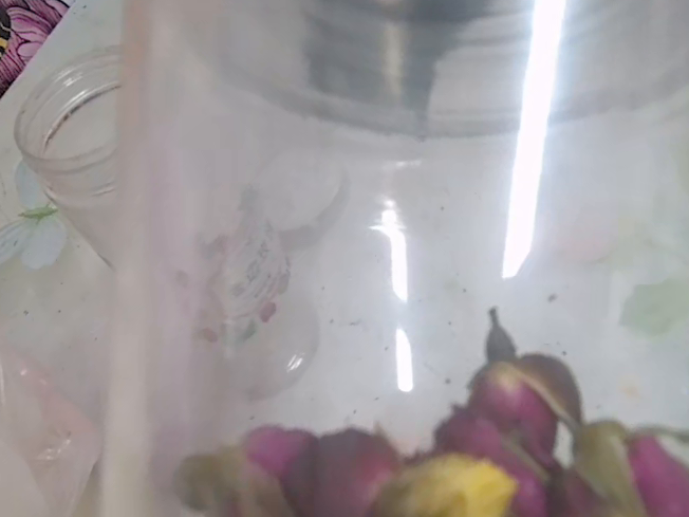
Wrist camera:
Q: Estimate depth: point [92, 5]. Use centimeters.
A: roughly 70.5 cm
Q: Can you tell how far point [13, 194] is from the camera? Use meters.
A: roughly 0.564 m
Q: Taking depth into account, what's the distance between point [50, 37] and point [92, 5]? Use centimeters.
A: roughly 4.7 cm
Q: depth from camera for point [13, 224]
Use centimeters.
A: roughly 54.0 cm
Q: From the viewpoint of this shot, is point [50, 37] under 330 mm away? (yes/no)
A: no
